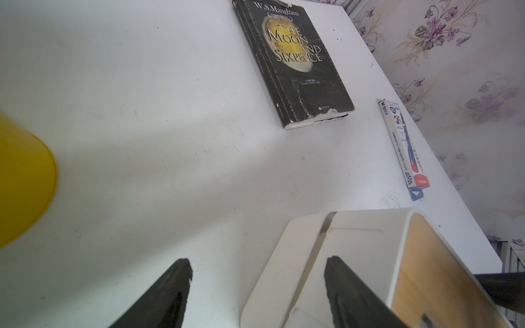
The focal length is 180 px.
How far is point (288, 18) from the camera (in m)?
0.32
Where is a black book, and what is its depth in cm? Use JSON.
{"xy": [297, 62], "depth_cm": 29.4}
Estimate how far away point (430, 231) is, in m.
0.12
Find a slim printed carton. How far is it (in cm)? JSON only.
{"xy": [404, 147], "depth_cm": 36.2}
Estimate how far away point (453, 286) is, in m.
0.12
